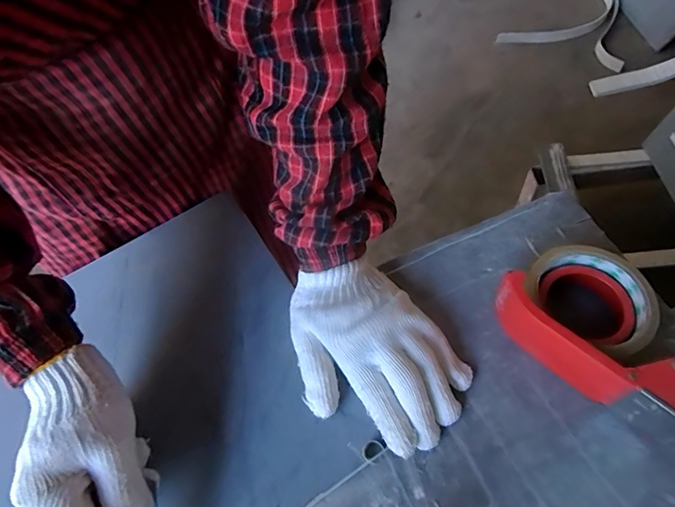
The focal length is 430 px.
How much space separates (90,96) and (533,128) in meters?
1.196

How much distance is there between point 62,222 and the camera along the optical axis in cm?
42.9

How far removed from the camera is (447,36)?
151.7 cm

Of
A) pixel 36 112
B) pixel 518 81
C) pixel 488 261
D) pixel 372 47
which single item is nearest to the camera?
pixel 372 47

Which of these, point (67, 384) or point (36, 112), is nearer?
point (67, 384)

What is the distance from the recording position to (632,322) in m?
0.318

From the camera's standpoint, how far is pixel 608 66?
4.311 ft

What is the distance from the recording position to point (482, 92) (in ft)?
4.491

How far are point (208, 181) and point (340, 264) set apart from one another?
217mm

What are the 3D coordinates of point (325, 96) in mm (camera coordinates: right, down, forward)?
(-7, -91, 251)

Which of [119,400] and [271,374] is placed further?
[271,374]

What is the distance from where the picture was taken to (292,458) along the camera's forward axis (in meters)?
0.326

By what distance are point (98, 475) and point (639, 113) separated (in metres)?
1.487

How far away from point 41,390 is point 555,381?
1.208 feet

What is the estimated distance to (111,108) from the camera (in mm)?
339

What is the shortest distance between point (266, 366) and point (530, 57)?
4.838 feet

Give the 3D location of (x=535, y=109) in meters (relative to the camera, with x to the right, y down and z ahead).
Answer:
(0.602, -0.435, 1.287)

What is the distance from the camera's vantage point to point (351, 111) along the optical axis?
27.4 cm

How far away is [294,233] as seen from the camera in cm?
32.5

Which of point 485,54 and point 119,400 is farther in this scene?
point 485,54

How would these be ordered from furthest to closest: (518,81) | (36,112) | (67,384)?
(518,81) > (36,112) > (67,384)

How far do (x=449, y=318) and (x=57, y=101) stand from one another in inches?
13.65

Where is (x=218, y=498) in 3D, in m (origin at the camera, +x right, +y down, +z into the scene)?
(-0.085, 0.175, 0.312)
